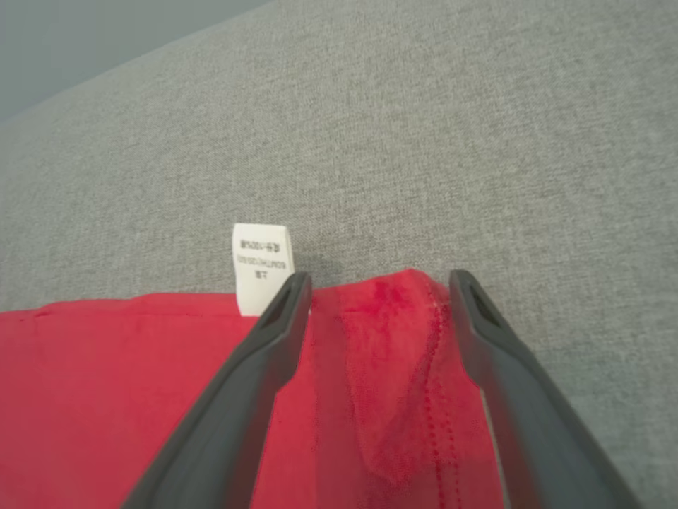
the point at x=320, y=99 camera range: 16.3 cm
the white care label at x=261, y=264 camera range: 11.4 cm
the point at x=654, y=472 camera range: 8.3 cm
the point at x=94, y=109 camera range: 23.9 cm
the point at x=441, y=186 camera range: 12.7 cm
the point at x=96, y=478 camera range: 13.9 cm
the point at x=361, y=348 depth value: 11.7 cm
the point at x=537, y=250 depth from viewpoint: 10.9 cm
